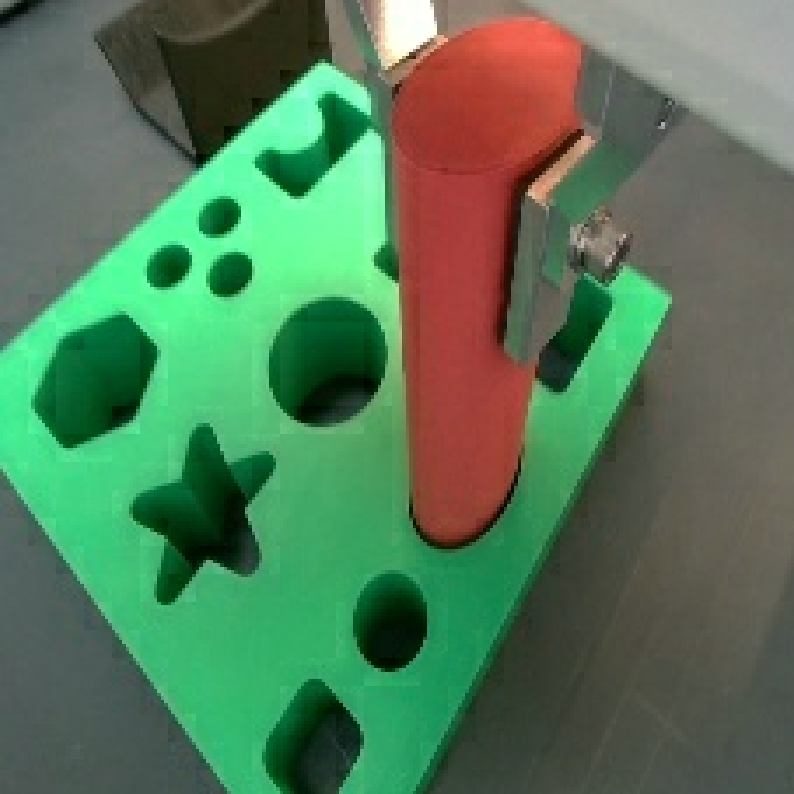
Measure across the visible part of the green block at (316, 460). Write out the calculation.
Physical span ≈ 23.3 cm
Endpoints: (69, 293), (518, 597)
Apparent span = √((518 − 69)² + (597 − 293)²) = 542 px
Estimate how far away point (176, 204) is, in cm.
28.4
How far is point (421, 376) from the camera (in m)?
0.17
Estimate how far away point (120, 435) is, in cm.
22.8
